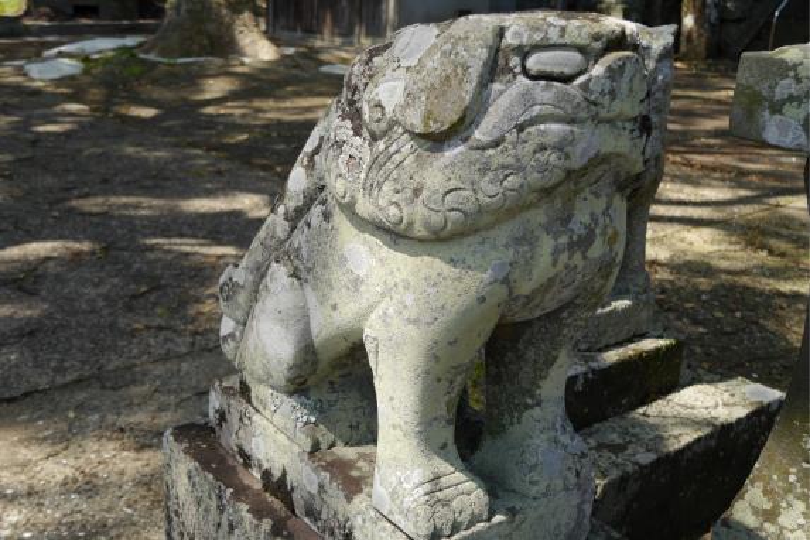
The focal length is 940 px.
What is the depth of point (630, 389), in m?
2.106
